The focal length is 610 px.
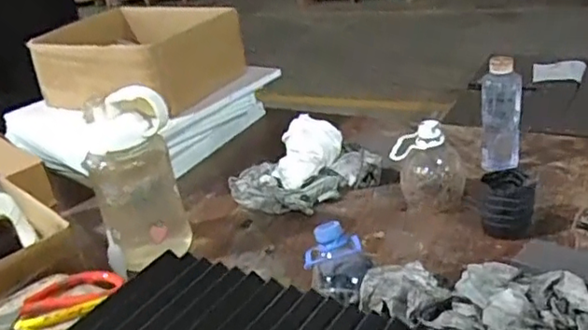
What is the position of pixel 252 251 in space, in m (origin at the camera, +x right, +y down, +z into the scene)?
(-0.058, 0.120, 0.852)

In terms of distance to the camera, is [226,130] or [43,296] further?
[226,130]

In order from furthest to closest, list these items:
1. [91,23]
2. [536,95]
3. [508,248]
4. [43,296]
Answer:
[536,95], [91,23], [508,248], [43,296]

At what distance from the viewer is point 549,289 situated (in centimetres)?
64.9

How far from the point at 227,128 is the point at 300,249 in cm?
41.8

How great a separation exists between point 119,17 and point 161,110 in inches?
23.31

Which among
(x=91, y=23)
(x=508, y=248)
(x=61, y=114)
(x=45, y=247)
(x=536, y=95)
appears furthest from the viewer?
(x=536, y=95)

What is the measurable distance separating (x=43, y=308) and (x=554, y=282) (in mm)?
530

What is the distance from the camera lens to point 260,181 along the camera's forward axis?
0.992m

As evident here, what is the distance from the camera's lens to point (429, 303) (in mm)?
651

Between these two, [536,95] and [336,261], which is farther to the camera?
[536,95]

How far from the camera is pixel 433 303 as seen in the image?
0.651 metres

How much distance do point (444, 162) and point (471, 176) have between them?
0.405ft

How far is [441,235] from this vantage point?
80.5 cm

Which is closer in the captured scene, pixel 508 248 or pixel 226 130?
pixel 508 248

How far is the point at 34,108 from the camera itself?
114.5cm

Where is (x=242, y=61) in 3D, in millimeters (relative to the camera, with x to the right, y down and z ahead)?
(-98, -195, 1159)

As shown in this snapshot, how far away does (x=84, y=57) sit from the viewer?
40.91 inches

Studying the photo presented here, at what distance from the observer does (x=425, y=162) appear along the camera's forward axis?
888 millimetres

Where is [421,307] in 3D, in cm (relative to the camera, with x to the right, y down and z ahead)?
(13.5, 15.1, 64.9)

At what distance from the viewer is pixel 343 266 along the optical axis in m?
0.695

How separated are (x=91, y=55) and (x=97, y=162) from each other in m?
0.304

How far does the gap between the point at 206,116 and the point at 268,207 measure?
258 mm
